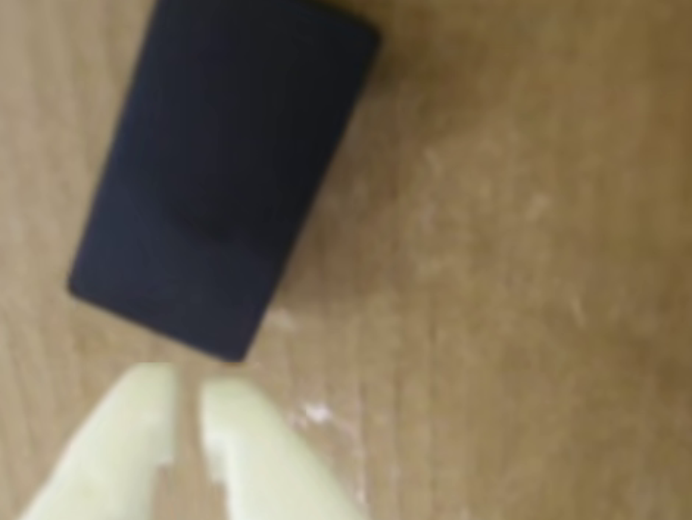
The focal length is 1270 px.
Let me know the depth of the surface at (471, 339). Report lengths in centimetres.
About 14.2 cm from the camera.
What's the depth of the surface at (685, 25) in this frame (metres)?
Around 0.124 m.
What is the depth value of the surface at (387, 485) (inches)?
It's 6.0 in away.
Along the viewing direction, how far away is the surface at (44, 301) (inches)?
It's roughly 5.5 in from the lens.
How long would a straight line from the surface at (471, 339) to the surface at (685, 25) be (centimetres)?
Somewhere around 4.2 cm.
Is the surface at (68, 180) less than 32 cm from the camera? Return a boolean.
True
